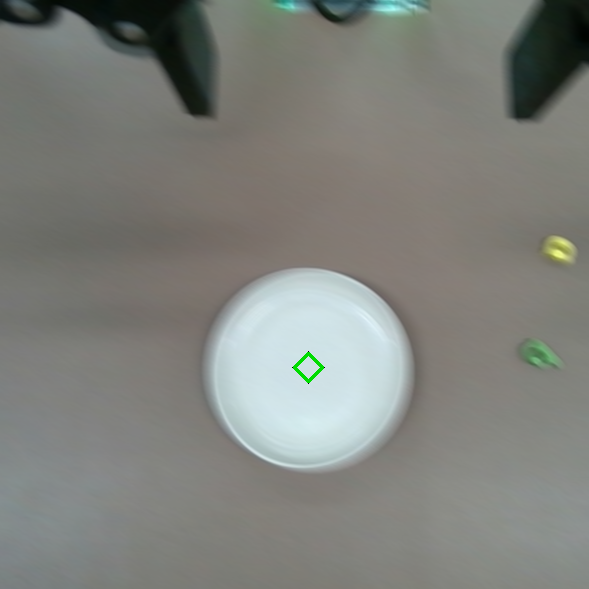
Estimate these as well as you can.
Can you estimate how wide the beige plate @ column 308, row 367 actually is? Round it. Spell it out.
twenty centimetres
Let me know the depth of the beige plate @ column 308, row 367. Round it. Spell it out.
fifty-two centimetres
